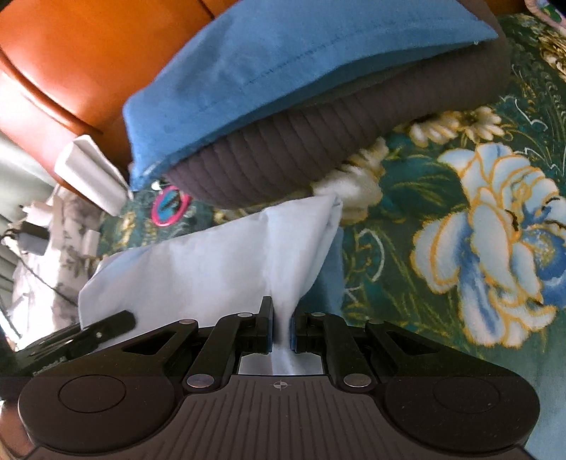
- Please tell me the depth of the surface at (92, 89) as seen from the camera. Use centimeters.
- 27.8 centimeters.
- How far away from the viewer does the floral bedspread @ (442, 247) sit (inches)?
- 8.0 inches.
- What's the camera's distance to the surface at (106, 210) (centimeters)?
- 41.2 centimeters.
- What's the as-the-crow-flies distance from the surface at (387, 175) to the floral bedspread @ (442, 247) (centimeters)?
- 9.1 centimeters.
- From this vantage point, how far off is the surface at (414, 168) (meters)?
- 0.236 meters.
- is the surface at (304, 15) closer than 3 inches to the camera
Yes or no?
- No.
